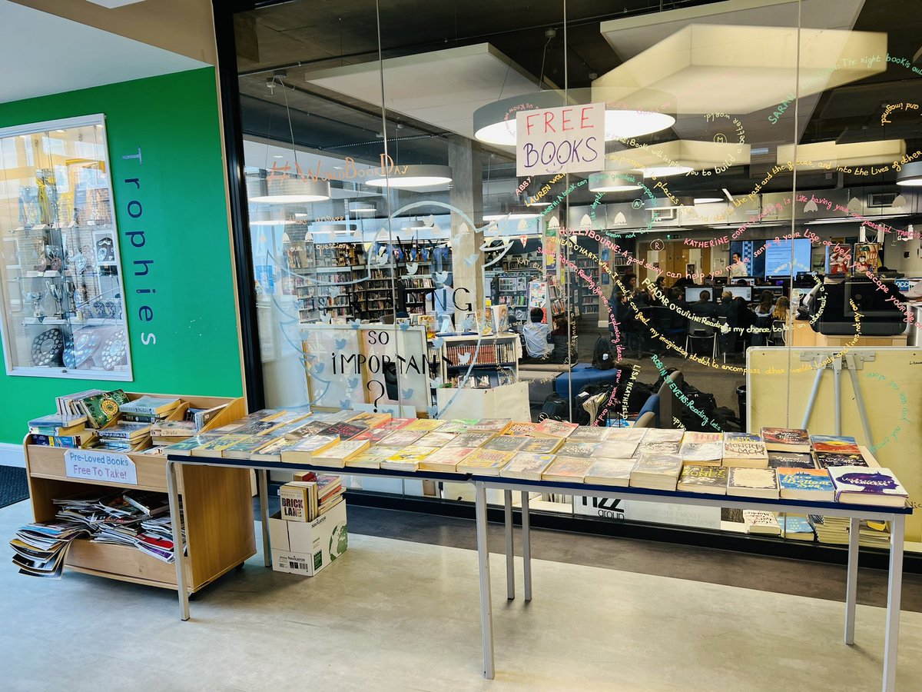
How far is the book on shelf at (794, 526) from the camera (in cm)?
357.2
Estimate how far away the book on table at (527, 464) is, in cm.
253.5
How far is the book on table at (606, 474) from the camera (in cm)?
243.4
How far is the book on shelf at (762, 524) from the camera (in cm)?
363.7
